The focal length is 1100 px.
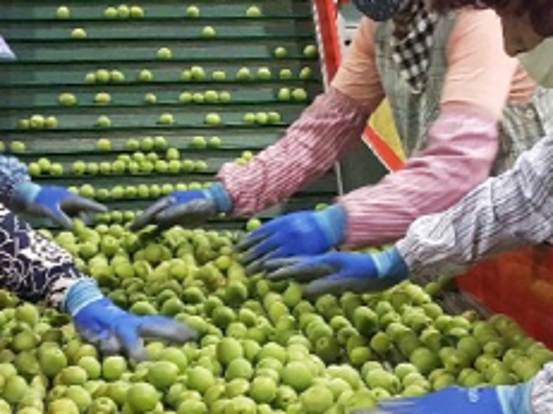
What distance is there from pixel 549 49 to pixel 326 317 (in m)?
0.99

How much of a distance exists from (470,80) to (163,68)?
1.98 m

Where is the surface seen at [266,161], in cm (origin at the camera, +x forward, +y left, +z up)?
(328, 3, 14)

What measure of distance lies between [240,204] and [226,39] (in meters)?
1.42

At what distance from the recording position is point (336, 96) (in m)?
3.29

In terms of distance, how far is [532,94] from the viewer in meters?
2.90

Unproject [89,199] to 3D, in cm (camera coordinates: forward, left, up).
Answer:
(357, 60, 2)

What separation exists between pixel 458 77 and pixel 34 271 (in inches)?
43.8

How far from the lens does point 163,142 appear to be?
13.6ft

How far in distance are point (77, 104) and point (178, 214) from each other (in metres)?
1.34

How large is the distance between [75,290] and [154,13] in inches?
92.0

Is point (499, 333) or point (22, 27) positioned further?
point (22, 27)

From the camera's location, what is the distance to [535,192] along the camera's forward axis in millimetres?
2292

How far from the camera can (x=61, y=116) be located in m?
4.22

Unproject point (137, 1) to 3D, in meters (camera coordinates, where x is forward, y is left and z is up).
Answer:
(4.56, 0.58, 0.86)

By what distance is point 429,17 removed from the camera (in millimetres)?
2824

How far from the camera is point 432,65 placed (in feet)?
9.48

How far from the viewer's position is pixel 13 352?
2.42 meters

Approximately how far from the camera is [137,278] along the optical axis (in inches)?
113
